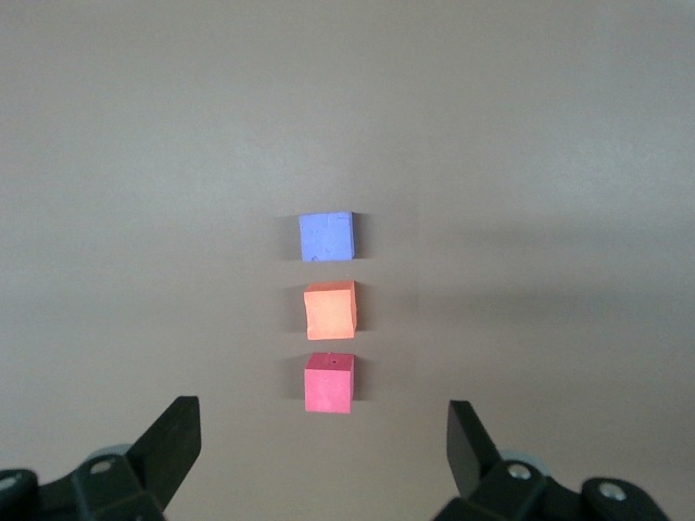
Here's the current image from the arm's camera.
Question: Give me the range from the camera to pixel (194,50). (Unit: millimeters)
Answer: 552

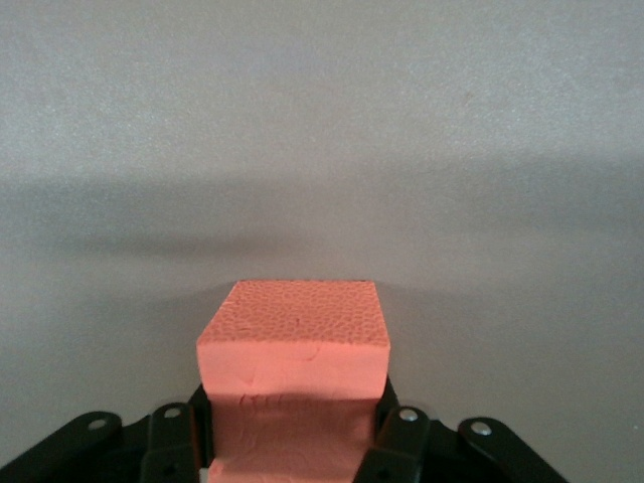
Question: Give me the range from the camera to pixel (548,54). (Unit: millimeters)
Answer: 149

